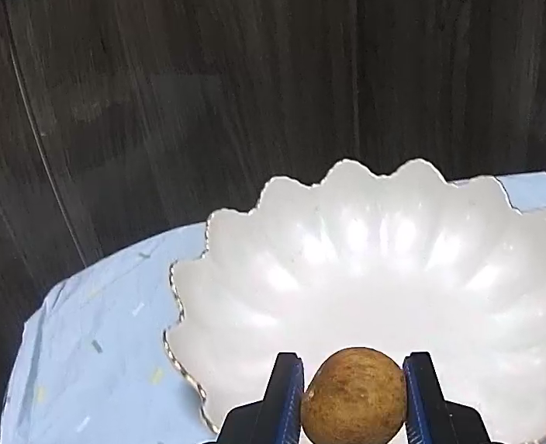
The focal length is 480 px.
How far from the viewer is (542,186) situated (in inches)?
17.41

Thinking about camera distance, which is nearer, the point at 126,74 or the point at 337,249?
the point at 337,249

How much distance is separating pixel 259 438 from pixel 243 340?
0.246 metres

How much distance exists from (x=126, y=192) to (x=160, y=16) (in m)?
0.186

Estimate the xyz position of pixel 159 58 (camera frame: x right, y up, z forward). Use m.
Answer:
(-0.120, 0.166, 0.461)

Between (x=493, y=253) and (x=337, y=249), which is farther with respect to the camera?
(x=337, y=249)

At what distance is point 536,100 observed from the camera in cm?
46.3

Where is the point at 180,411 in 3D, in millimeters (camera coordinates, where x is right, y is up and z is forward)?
(-65, -124, 296)

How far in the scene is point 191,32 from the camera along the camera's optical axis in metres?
0.472

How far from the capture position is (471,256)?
14.04 inches

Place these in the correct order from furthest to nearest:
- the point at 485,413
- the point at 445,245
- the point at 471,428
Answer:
the point at 445,245
the point at 485,413
the point at 471,428

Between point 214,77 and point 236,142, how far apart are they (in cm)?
8.9

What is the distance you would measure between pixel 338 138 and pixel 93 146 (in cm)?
36.9

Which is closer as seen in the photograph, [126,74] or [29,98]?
[29,98]

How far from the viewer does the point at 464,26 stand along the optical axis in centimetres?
49.2

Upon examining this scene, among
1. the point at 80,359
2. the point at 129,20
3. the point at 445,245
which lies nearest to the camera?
the point at 80,359

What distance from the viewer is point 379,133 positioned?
0.681 meters

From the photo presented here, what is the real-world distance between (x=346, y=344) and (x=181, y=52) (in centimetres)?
33.8

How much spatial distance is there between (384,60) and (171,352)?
506 mm

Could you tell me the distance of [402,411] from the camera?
99 mm

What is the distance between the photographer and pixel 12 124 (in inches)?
15.14

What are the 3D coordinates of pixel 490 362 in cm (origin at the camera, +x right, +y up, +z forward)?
(14.5, -9.5, 28.7)

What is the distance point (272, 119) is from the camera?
1.950 ft
